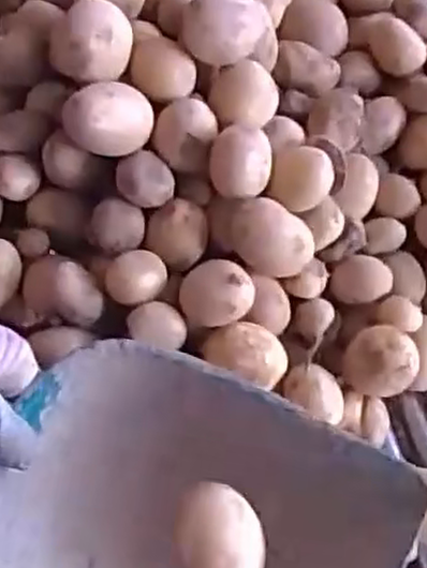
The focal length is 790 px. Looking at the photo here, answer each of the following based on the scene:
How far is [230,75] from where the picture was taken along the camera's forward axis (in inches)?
22.61

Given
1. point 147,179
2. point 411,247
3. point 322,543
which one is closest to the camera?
point 322,543

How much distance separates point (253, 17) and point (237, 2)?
0.01 meters

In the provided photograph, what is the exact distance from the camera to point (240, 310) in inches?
20.40

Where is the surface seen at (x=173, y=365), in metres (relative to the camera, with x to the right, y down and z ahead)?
(-0.024, 0.049, 0.470)

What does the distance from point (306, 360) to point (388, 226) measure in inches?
4.91

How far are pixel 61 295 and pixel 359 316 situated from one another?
221 millimetres

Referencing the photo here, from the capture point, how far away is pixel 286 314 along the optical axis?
0.57 metres

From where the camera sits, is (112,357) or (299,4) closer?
(112,357)

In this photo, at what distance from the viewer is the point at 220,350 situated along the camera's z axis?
1.710ft

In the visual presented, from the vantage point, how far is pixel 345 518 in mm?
466

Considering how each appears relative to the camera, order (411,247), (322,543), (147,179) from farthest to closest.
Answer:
(411,247) → (147,179) → (322,543)

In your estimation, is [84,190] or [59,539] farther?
[84,190]

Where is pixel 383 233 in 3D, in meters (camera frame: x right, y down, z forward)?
(0.129, -0.038, 0.605)

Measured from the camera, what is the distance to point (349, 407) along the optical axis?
1.882 feet

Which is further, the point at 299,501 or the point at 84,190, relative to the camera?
the point at 84,190

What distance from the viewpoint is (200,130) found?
545mm

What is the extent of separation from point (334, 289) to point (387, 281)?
4.1cm

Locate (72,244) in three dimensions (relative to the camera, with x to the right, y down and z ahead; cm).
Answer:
(-10.0, -2.7, 55.9)

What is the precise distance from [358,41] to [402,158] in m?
0.10

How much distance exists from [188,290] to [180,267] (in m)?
0.03

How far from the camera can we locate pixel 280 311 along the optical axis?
563 millimetres

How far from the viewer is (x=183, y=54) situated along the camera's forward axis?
0.55m
